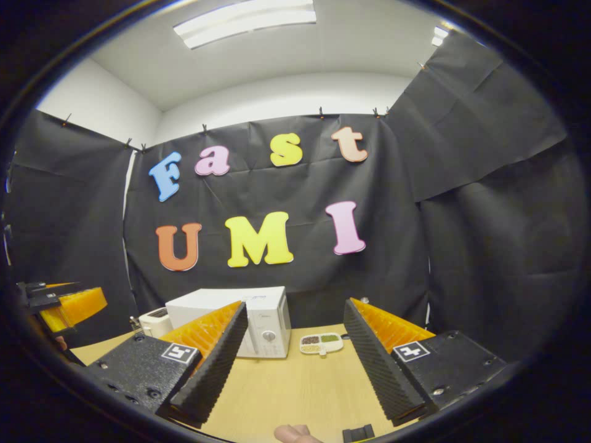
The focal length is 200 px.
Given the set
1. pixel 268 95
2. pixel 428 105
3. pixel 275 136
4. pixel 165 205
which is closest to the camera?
pixel 428 105

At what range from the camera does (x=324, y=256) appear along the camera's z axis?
94.4 cm

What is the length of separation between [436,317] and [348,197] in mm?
884

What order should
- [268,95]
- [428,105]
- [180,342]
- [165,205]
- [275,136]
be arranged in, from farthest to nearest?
[268,95]
[275,136]
[165,205]
[428,105]
[180,342]

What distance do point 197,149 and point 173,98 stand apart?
133.8 cm

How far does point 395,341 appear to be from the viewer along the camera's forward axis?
3.24 inches

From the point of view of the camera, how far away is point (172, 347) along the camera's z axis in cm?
6.2

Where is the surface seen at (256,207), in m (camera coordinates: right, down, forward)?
(-0.209, -0.088, 1.036)

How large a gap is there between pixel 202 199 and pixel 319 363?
41.95 inches

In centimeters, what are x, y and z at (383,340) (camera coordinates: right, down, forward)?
(5.3, 8.0, 8.8)

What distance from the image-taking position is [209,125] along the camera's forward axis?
3.737ft

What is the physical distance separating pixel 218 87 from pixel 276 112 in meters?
1.013

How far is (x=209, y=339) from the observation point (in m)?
0.086

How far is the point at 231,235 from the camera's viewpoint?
3.292ft

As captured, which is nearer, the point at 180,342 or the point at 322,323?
the point at 180,342

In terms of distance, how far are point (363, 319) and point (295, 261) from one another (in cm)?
85.8

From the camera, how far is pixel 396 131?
3.315 feet

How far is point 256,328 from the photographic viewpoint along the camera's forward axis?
1.758 ft

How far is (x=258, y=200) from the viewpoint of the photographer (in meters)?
1.042

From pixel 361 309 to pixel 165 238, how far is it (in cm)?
112.9

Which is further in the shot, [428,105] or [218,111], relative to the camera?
[218,111]

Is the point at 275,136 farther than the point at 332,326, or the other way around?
the point at 275,136

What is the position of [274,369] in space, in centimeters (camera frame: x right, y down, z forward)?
(-6.3, 53.8, 45.7)
